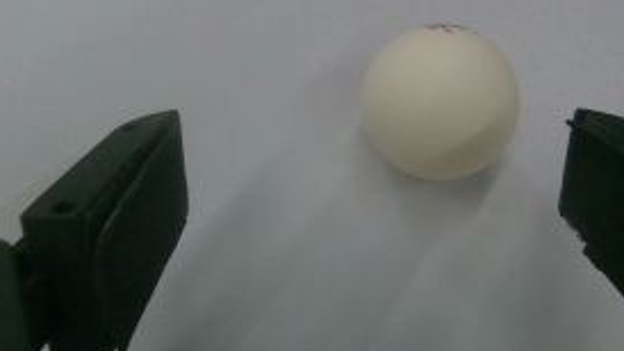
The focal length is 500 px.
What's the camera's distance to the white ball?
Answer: 11.3 cm
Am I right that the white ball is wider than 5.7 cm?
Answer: no
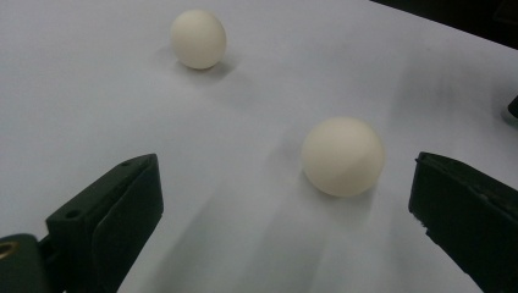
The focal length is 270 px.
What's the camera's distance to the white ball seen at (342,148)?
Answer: 11.8 cm
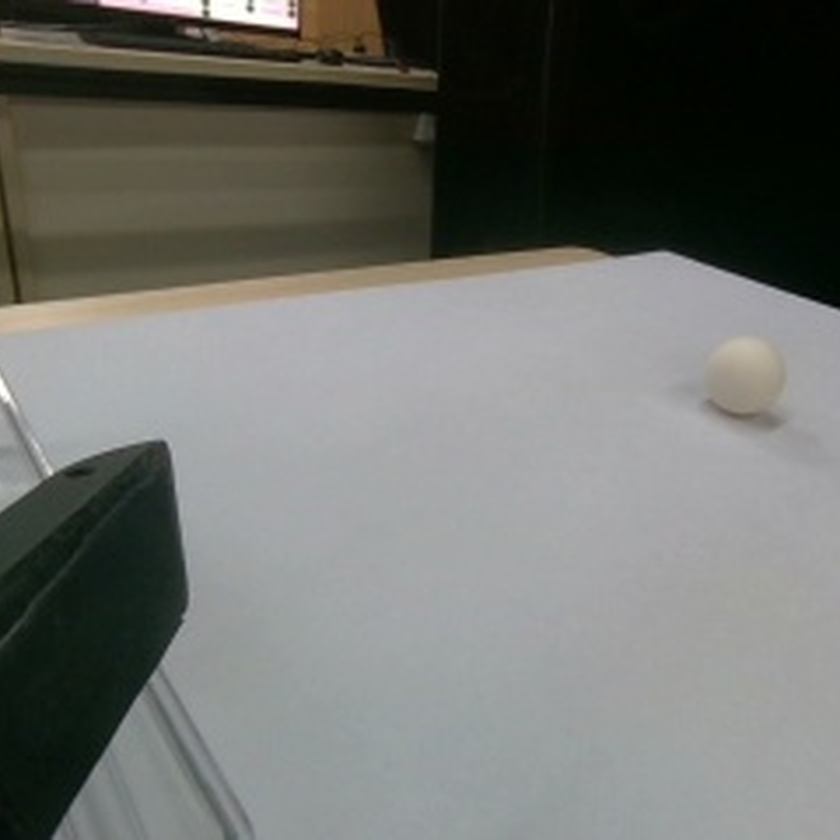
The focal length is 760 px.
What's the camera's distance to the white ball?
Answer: 37.4 cm
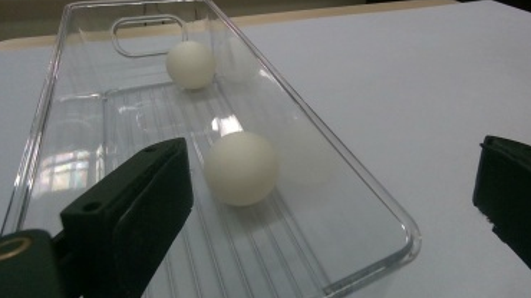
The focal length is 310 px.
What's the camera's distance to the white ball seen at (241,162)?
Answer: 15.8 cm
